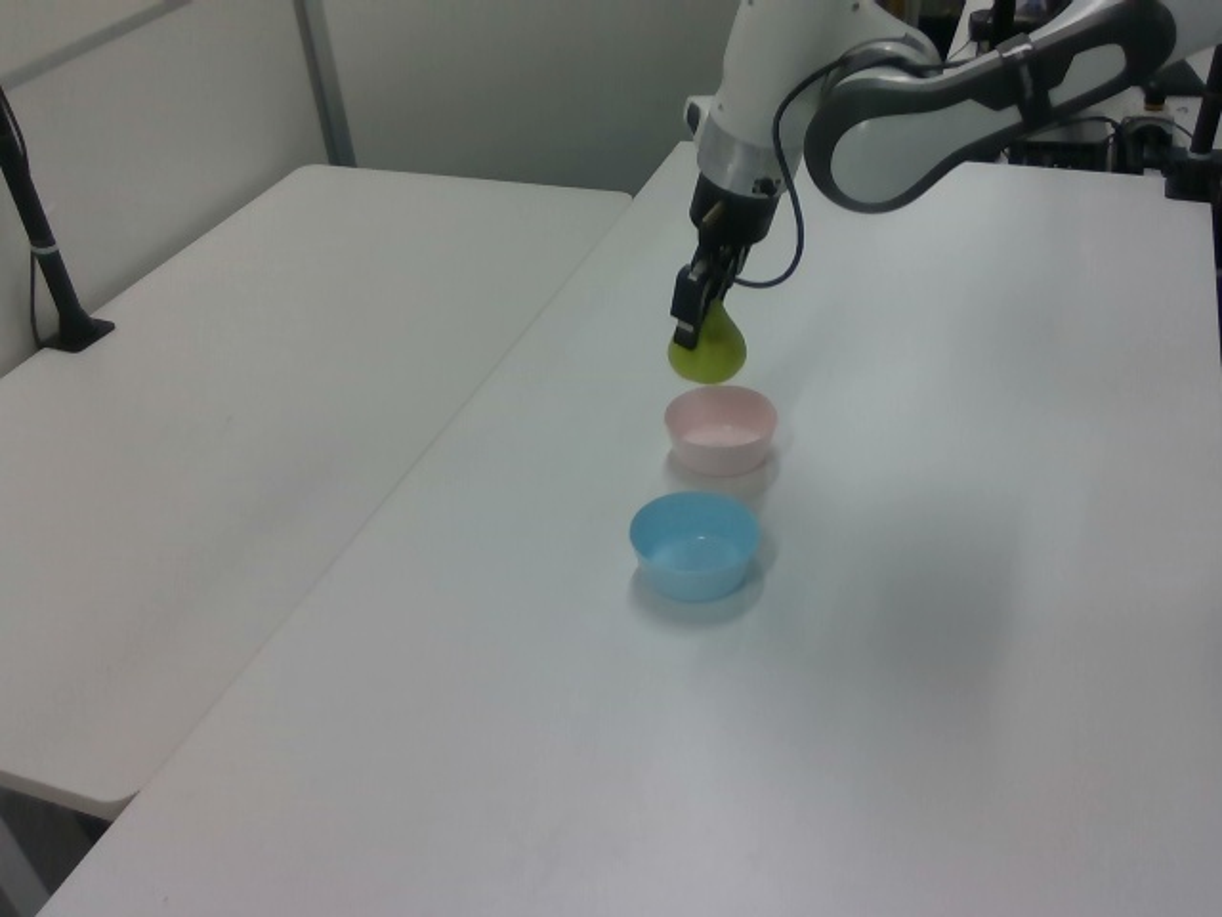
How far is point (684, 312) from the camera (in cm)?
106.1
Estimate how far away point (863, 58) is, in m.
0.882
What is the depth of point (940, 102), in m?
0.820
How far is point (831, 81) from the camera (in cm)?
89.5
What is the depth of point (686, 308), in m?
1.065
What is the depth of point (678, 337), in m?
1.101
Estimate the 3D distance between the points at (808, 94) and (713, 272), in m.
0.184
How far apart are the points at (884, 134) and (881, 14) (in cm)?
13.0
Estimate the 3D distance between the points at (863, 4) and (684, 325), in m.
0.326
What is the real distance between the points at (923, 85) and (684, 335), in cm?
34.1
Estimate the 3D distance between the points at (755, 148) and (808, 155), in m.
0.081
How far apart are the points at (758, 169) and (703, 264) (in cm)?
10.5
